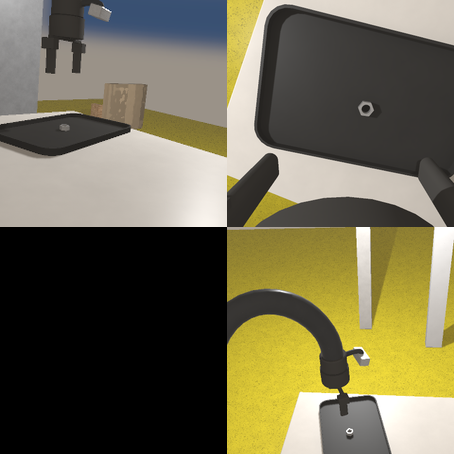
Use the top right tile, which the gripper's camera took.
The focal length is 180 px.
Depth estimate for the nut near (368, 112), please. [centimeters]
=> 24.5cm
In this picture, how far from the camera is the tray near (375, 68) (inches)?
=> 9.4in
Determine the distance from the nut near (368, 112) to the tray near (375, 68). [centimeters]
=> 6.1cm
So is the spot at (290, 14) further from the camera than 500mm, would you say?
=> nope
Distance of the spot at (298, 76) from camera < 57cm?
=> yep
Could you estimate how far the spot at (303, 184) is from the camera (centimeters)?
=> 29.0cm
